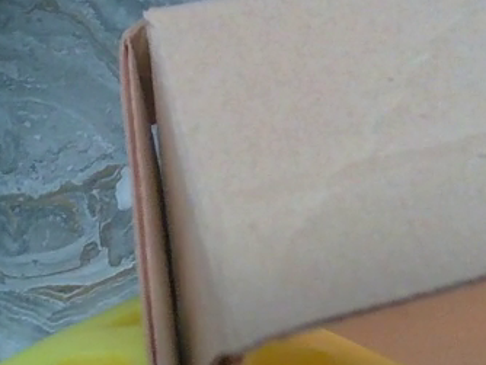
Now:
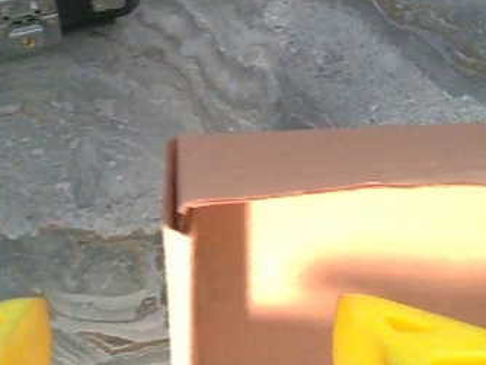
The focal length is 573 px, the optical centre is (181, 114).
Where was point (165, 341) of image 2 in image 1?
[112, 278]
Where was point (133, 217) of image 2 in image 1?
[59, 172]
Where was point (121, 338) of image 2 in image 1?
[71, 285]
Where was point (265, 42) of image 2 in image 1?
out of view
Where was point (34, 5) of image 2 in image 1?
out of view
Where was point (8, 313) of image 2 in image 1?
on the gripper
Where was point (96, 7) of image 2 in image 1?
out of view
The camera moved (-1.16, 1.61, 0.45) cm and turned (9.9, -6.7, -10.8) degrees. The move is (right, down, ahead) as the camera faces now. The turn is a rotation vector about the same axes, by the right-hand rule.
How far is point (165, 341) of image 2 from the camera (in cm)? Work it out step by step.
Same point in image 1: (112, 278)
Lens distortion: small
Without the rotation = (112, 278) rotated by (-9.9, 6.7, 10.8) degrees = (136, 378)
Parallax in y = 378 − 341 = 37 px
Pixels from centre = 378 − 114 = 264 px
Depth = (focal length × move down − pixels from centre × move ahead) ÷ parallax = (573 × 1.61 − 264 × 0.45) ÷ 37 = (922.53 − 118.8) ÷ 37 = 803.73 ÷ 37 = 21.7 cm
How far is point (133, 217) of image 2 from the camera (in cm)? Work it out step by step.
Same point in image 1: (59, 172)
Lens distortion: small
Without the rotation = (59, 172) rotated by (-9.9, 6.7, 10.8) degrees = (107, 254)
Parallax in y = 254 − 217 = 37 px
Pixels from centre = 254 − 114 = 140 px
Depth = (focal length × move down − pixels from centre × move ahead) ÷ parallax = (573 × 1.61 − 140 × 0.45) ÷ 37 = (922.53 − 63) ÷ 37 = 859.53 ÷ 37 = 23.2 cm
